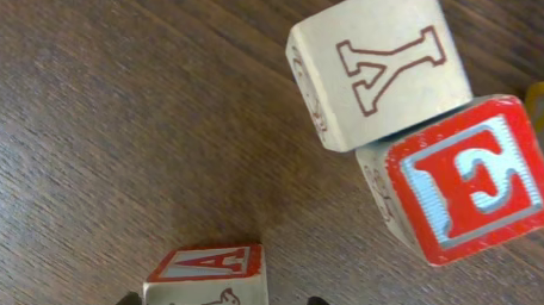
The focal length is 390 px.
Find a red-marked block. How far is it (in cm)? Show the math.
Location: (459, 179)
Endpoints: (435, 121), (488, 245)
Apparent size = √((488 − 435)² + (245 − 121)²) = 135 px
Real size ≈ 3.0 cm
Distance from the camera = focal length × real size / apparent size = 390 × 3.0 / 135 = 8.7 cm
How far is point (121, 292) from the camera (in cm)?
12.9
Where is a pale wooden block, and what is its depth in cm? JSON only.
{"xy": [372, 56], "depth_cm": 8.3}
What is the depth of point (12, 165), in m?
0.129
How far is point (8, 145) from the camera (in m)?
0.129
